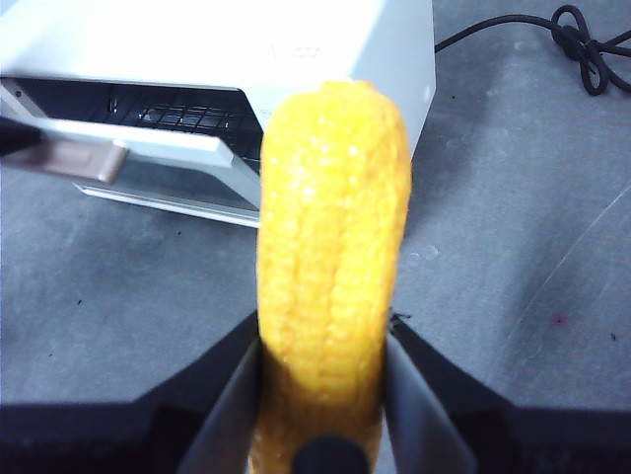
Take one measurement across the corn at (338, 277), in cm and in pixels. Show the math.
Actual span ≈ 3.2 cm
Edge pixels: (257, 275), (394, 280)
Span in the image = √((394 - 257)² + (280 - 275)²) = 137 px
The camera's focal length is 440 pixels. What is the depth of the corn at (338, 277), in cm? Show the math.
Depth = focal length × actual span / span in the image = 440 × 3.2 / 137 = 10.3 cm
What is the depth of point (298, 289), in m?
0.10
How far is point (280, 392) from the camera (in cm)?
10.8
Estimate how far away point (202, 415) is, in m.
0.08
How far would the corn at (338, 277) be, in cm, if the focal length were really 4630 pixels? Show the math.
Depth = focal length × actual span / span in the image = 4630 × 3.2 / 137 = 108.1 cm
